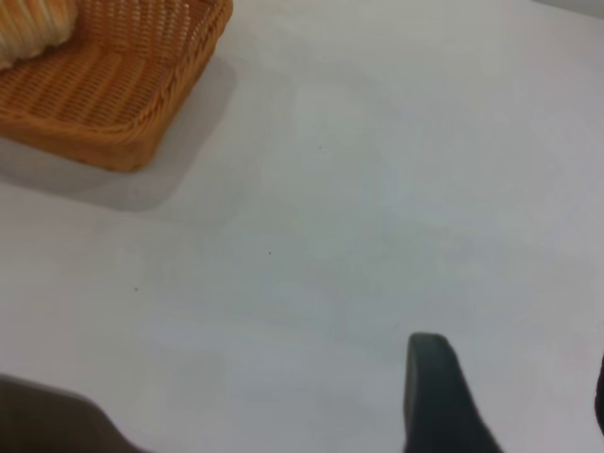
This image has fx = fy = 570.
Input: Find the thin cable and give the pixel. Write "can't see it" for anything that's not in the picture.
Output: can't see it
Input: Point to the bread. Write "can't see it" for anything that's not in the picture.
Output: x=34, y=28
